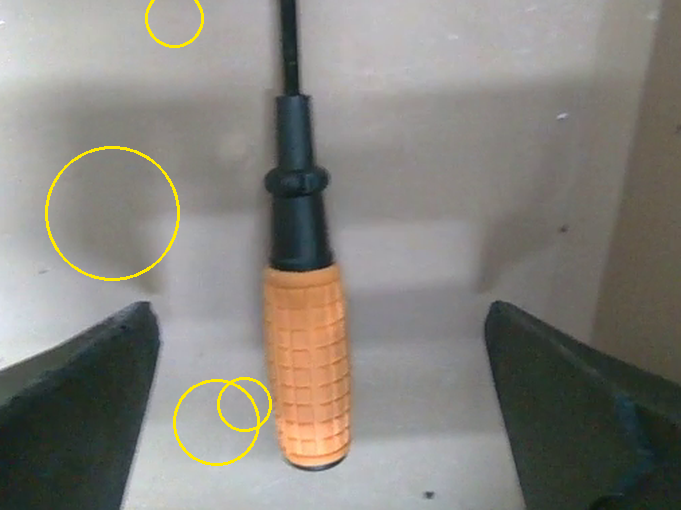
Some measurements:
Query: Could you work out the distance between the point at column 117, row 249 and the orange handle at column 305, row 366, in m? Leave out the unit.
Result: 0.058
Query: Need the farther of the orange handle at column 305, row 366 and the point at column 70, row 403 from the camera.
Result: orange handle at column 305, row 366
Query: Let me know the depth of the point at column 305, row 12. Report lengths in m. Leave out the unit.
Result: 0.134
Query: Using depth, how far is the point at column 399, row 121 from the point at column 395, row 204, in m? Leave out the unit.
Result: 0.021
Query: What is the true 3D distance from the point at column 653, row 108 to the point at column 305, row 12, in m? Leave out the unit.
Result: 0.083
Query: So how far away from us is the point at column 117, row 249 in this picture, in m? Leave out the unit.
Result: 0.150
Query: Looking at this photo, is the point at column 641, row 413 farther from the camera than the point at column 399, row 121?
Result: no
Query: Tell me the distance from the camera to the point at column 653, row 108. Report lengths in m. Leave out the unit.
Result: 0.131
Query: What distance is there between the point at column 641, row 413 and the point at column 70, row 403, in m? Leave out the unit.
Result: 0.089
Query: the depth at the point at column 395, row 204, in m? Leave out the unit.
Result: 0.148
